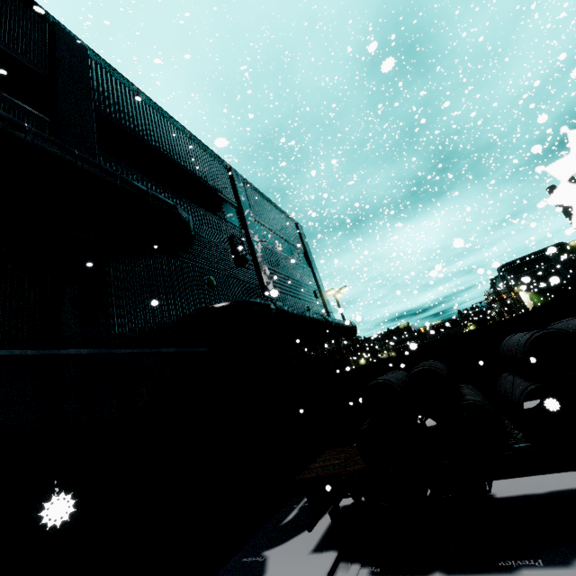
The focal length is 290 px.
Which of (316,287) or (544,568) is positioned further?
(316,287)

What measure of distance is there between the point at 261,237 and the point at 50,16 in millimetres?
10592

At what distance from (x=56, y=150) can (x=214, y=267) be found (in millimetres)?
5670

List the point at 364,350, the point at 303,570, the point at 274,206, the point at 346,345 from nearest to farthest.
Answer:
the point at 303,570, the point at 274,206, the point at 364,350, the point at 346,345

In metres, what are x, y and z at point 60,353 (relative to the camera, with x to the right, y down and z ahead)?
(-3.98, 1.14, 5.04)

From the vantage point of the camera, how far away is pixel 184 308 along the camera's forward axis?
842 cm

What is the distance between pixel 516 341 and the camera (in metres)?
5.50

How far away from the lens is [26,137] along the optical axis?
204 inches

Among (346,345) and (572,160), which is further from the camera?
(346,345)

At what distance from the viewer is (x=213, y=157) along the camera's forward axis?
14.5 m

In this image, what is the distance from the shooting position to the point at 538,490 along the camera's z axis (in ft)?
20.2

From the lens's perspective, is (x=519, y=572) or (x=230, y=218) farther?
(x=230, y=218)

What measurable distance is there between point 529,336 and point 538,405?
254 centimetres

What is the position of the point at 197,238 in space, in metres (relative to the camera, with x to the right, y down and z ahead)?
(-3.29, -1.81, 10.46)

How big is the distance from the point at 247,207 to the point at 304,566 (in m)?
13.7

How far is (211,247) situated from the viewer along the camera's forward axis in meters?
11.0

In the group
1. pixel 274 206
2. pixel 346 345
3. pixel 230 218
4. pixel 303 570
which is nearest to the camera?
pixel 303 570

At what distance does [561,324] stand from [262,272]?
10.2 meters

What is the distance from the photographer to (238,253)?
480 inches

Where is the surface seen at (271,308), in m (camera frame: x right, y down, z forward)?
(-0.56, 0.68, 9.71)

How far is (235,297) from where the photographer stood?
11.0 m

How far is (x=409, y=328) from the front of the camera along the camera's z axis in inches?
2817

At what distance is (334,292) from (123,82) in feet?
59.9
